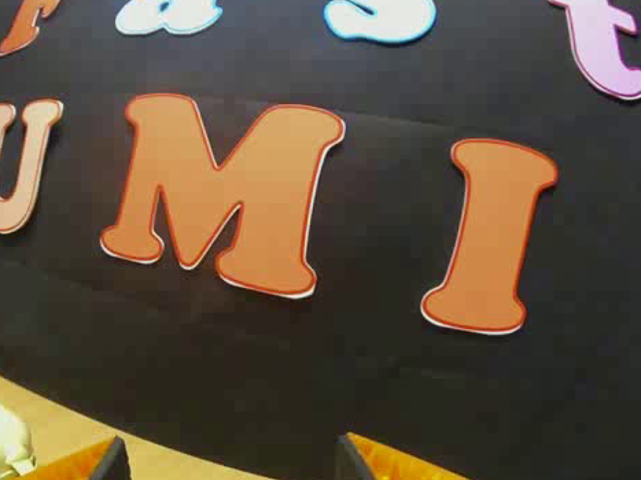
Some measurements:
**Question:** What's the distance to the spot at (472, 285) from the camera position (cm)? Number only.
**Answer:** 59.0

**Question:** Find the difference in distance from the camera, the spot at (358, 36) versus the spot at (357, 462). Measure in cm. Number only.
**Answer:** 49.4

**Question:** In this picture, how far from the camera is the spot at (137, 222) (cm)? Number only.
**Answer:** 64.4

**Question:** Compute the depth of the spot at (110, 22) in camera coordinates. Measure in cm. Number only.
**Answer:** 68.7

**Question:** the camera and the spot at (445, 29) less than 100 cm apart? True or false?
**Answer:** True

**Question:** what depth is the spot at (24, 316) at
Measure in cm. Number only.
**Answer:** 68.3

**Question:** Judging from the image, how far is the spot at (110, 22) from the spot at (358, 36) (cm)? Number only.
**Answer:** 48.3

**Question:** I need the actual distance from the spot at (357, 462) to the spot at (137, 222), not the on-screen one. Measure in cm. Number only.
**Answer:** 61.0

